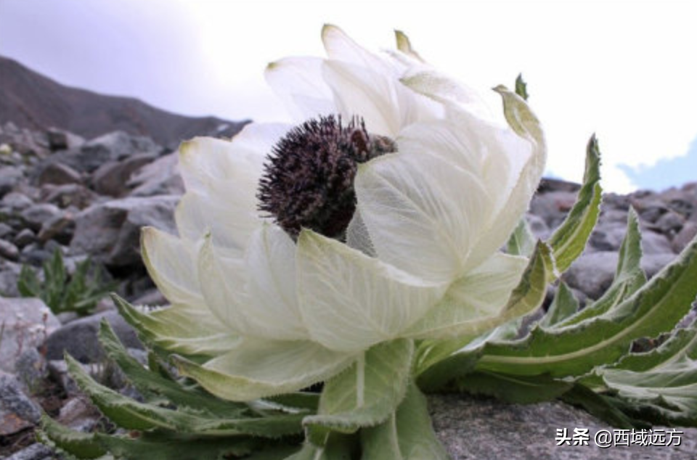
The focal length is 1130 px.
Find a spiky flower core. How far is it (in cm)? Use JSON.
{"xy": [318, 175], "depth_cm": 40.0}
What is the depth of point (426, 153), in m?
0.363
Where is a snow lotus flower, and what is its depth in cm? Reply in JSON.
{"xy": [343, 223], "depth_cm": 39.5}
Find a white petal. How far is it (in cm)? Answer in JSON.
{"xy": [517, 174], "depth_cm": 37.4}
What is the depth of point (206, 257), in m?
0.379
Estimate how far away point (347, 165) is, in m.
0.397
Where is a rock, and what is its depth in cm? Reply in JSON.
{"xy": [604, 270], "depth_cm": 79.9}
